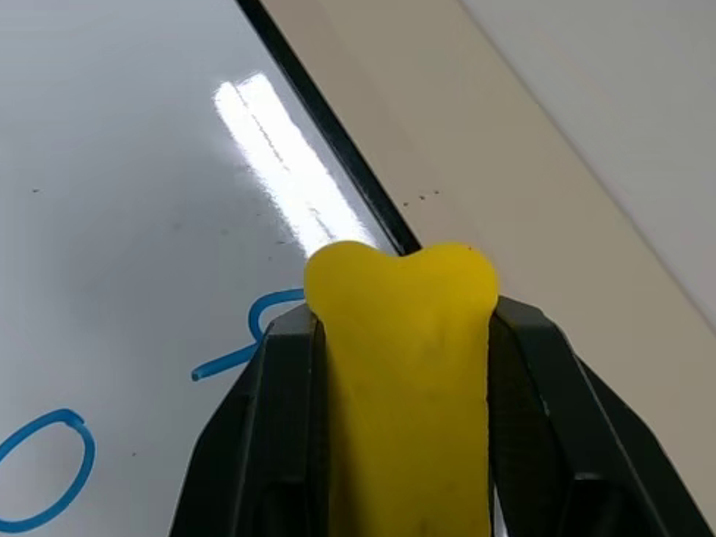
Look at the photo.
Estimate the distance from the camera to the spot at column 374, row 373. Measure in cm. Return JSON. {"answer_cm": 8.4}
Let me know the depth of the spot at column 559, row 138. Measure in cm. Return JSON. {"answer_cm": 14.9}
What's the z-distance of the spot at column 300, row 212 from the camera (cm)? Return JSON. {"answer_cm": 12.8}
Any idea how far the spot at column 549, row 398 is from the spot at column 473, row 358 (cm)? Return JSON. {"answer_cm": 1.8}
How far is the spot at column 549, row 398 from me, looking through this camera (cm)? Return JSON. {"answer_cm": 6.9}
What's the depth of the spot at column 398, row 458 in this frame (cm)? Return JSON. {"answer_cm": 8.2}
